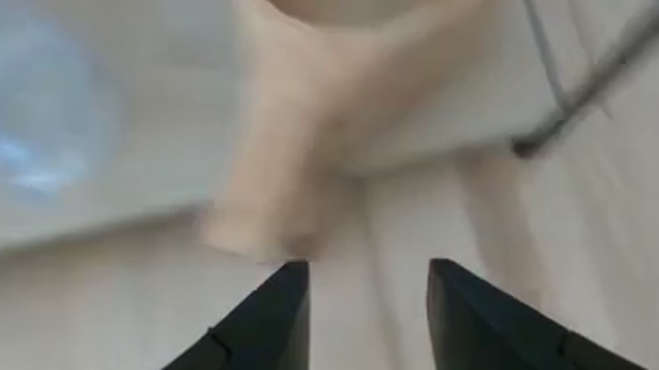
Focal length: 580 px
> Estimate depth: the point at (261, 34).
16.4 centimetres from the camera.
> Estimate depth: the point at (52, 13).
25.3 centimetres from the camera.
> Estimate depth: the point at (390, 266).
26.0 centimetres from the camera.
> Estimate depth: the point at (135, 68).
24.4 centimetres from the camera.
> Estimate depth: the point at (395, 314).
25.6 centimetres from the camera.
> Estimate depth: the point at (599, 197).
25.8 centimetres from the camera.
